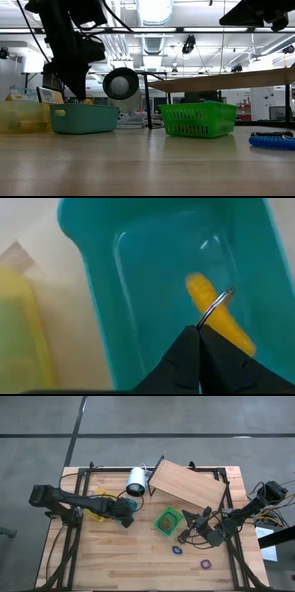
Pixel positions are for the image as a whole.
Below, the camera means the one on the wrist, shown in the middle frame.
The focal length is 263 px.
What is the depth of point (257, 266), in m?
0.150
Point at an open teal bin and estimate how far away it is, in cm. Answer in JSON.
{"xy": [180, 262], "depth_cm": 18.4}
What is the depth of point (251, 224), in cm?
14.3
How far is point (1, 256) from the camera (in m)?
0.193
